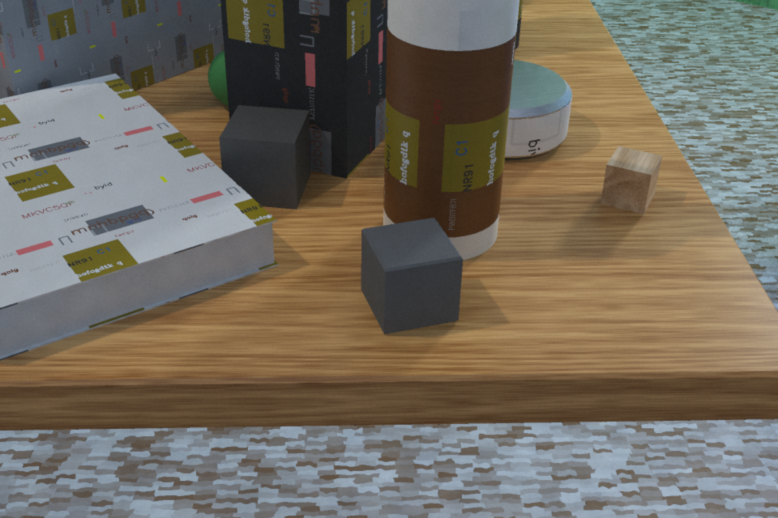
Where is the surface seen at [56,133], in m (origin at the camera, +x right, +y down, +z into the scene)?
(-0.191, -0.072, 0.582)

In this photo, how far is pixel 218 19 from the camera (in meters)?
0.73

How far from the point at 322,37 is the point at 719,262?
0.25 meters

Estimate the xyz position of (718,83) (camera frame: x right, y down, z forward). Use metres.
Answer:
(0.981, -0.522, 3.010)

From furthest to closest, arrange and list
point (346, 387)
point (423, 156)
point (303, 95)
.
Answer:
point (303, 95) → point (423, 156) → point (346, 387)

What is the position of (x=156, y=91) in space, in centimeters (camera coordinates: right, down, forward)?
(-16.1, -11.5, 69.8)

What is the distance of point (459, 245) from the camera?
526 millimetres

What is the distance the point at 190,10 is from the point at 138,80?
0.06 meters

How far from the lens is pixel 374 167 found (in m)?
0.61

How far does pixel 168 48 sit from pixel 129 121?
0.13 metres

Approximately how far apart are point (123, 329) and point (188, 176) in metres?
0.10

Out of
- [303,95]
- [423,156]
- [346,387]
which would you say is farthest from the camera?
[303,95]

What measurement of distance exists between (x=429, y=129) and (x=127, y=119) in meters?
0.21

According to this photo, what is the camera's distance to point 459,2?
45.3cm

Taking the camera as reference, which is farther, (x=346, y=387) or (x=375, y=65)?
(x=375, y=65)

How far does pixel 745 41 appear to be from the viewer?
3297 millimetres

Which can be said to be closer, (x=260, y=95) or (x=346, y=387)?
(x=346, y=387)

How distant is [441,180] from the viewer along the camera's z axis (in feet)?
1.65

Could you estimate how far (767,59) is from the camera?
3.17m

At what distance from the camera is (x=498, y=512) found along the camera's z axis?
1.60 m

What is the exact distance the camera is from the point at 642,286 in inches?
20.28

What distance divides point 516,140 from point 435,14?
170 mm

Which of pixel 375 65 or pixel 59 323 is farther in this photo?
pixel 375 65
